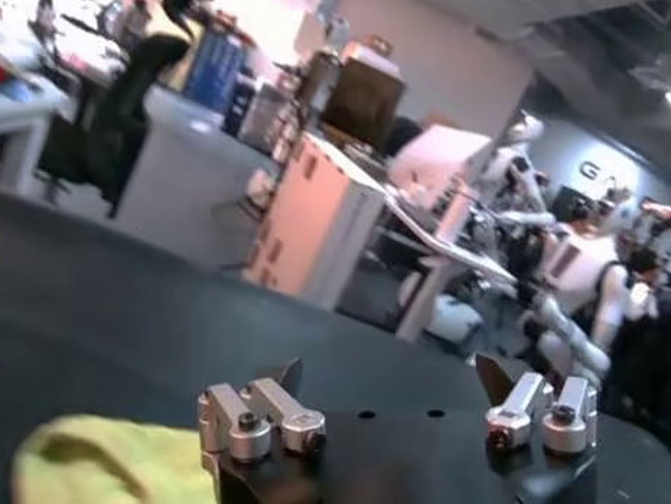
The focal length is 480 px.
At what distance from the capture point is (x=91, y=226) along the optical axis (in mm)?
529

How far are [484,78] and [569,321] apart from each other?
709.9 cm

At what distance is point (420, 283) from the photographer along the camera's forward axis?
8.312ft

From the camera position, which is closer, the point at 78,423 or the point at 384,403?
the point at 78,423

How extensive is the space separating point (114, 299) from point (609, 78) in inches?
315.43

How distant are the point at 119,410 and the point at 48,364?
59 millimetres

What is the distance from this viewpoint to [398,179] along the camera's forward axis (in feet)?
9.192

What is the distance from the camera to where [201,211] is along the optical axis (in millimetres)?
3278

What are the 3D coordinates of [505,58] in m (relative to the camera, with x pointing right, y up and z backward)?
(2.878, 3.258, -7.768)

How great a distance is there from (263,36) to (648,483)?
26.810 feet

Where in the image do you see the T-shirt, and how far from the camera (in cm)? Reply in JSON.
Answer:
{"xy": [106, 471], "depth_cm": 26.9}

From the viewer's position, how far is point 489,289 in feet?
7.512

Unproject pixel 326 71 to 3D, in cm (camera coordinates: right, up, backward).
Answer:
(-5.1, 118.6, -313.2)

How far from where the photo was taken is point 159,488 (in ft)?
0.871

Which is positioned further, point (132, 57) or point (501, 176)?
point (501, 176)

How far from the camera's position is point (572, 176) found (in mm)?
7322

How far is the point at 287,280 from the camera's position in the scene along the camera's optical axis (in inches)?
55.91

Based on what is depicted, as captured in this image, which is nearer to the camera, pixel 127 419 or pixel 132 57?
pixel 127 419
